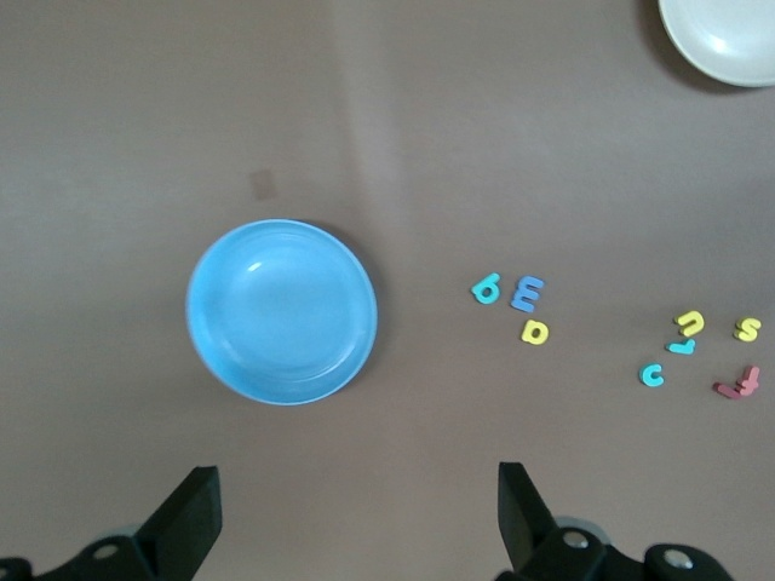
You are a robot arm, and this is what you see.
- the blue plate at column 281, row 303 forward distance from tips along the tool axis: 34.3 cm
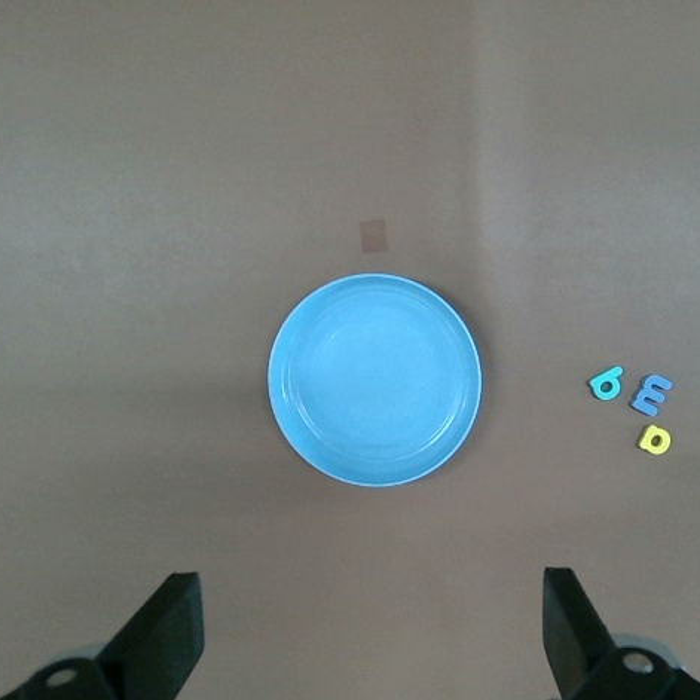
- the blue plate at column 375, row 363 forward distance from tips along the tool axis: 38.7 cm
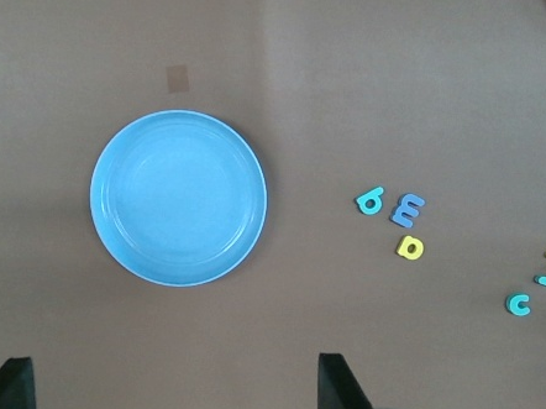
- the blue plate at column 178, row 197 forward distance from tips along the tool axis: 39.0 cm
